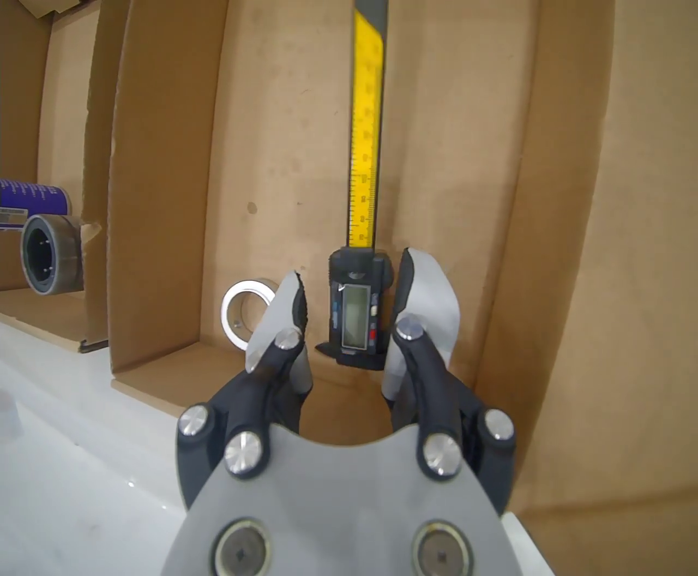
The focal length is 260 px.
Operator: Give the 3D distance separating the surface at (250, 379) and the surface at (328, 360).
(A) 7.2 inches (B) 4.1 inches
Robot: B
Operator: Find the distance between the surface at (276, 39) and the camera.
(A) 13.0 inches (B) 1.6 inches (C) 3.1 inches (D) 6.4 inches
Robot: D
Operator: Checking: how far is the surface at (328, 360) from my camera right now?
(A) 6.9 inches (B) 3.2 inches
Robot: A
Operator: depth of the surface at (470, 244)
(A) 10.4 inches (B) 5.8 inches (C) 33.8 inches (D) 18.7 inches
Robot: B
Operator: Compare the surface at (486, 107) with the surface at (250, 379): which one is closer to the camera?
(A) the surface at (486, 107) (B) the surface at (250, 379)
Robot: B
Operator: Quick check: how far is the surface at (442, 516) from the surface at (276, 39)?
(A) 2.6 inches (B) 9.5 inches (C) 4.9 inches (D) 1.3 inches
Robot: B
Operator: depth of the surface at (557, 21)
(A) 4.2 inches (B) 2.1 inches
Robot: A
